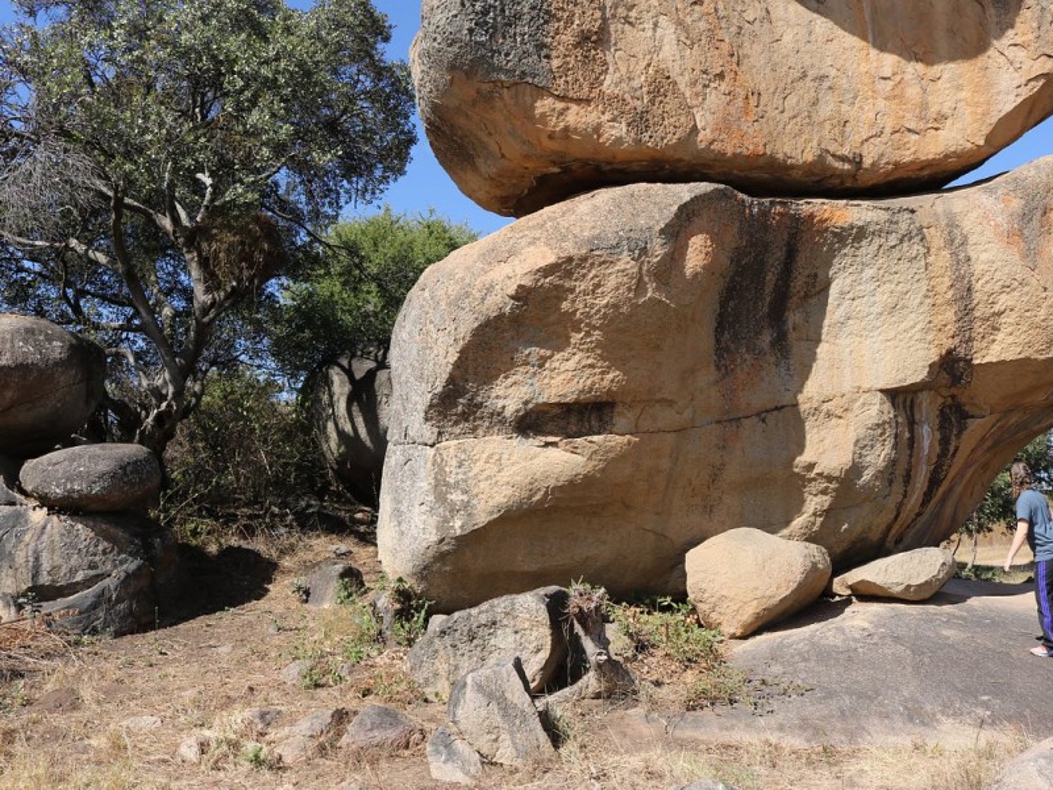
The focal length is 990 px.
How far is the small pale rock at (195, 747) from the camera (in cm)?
526.6
